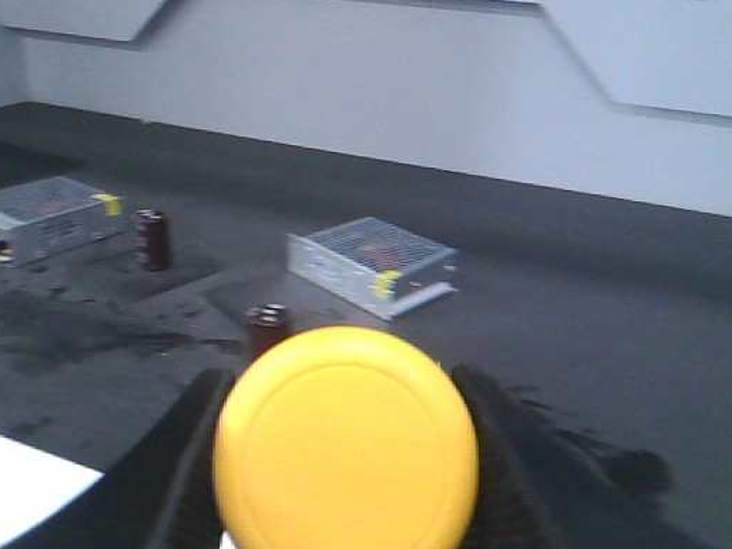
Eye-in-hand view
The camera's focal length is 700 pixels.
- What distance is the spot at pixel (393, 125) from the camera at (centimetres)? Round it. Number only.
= 103
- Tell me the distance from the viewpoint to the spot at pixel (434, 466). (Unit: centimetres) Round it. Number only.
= 10
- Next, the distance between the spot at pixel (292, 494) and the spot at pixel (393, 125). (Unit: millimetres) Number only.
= 967
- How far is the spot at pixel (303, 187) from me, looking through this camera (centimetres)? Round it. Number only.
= 90
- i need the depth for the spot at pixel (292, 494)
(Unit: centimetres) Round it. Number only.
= 9
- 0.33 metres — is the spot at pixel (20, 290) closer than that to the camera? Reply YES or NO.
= NO
